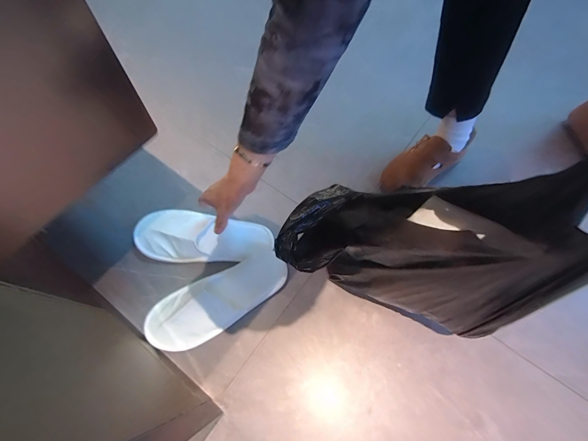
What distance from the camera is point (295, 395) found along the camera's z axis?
21.30 inches

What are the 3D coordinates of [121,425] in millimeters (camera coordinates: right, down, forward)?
(-275, 327, 482)

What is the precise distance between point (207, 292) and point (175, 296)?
0.071m

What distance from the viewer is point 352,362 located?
1.869 feet

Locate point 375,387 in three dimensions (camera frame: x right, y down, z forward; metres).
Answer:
(0.149, 0.305, 0.551)

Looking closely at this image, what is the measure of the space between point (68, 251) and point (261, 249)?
37.3cm

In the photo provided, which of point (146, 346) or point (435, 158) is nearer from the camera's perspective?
point (146, 346)

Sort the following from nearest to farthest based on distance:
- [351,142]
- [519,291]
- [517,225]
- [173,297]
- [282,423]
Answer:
[519,291]
[517,225]
[282,423]
[173,297]
[351,142]

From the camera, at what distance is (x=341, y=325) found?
1.940 feet

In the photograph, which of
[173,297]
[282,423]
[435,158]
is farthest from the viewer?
[435,158]

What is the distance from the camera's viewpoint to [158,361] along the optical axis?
0.550 metres

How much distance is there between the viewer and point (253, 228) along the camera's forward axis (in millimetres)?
660

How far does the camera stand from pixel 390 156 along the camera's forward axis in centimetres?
78.3

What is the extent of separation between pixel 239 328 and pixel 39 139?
1.615 feet

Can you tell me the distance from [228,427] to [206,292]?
0.230 metres

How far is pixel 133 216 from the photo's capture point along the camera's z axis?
2.163 ft

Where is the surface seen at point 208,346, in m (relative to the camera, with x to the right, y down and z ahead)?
(-0.161, 0.237, 0.567)

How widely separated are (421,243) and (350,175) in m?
0.442

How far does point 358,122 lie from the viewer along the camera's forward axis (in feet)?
2.602

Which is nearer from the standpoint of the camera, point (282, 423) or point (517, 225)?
point (517, 225)

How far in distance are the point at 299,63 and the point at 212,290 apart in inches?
16.79

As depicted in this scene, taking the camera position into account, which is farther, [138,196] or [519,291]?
[138,196]

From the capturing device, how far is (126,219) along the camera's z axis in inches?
25.60
